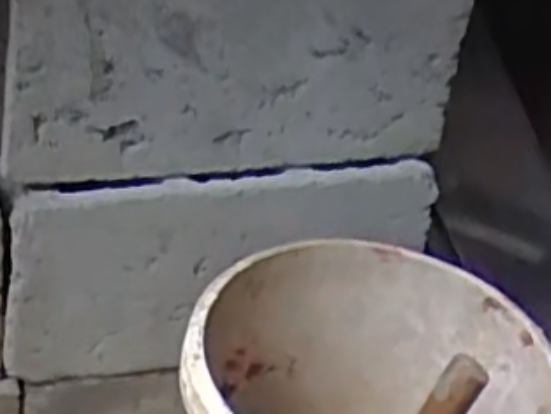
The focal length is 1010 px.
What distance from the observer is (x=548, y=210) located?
5.124 ft

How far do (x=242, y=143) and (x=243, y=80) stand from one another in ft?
0.213

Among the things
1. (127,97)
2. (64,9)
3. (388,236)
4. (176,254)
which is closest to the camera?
(64,9)

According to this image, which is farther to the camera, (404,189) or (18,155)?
(404,189)

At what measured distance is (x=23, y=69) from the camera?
751 millimetres

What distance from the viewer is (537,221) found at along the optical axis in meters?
1.571

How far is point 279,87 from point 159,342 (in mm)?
268

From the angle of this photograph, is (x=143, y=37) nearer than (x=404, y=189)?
Yes

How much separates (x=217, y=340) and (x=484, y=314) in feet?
0.782

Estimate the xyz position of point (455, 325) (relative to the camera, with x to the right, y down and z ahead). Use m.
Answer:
(0.168, 0.110, 0.954)

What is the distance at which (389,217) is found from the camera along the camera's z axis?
3.207 feet

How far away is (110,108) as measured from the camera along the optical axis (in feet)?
2.655

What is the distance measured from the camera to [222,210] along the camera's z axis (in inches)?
34.75

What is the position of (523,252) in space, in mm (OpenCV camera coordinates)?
(388, 72, 1599)

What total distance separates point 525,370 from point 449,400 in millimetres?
150

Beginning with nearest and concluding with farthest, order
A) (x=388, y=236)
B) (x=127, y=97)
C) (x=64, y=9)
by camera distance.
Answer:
1. (x=64, y=9)
2. (x=127, y=97)
3. (x=388, y=236)

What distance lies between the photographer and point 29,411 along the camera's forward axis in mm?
941

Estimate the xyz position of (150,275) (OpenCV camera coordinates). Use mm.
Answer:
(-111, 61, 892)

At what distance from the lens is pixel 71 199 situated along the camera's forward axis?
822 millimetres

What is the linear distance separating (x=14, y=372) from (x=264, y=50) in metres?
0.366

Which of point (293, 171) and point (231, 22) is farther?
point (293, 171)

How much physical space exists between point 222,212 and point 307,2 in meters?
0.195

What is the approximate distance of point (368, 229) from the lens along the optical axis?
38.29 inches
